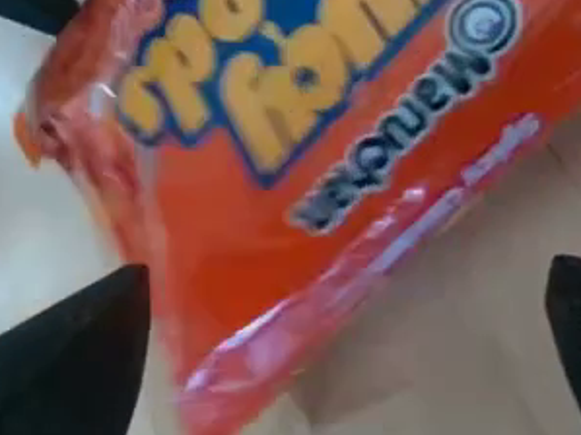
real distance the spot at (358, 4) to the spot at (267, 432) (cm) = 9.9
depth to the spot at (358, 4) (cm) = 10.5
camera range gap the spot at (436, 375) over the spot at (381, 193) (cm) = 2.2
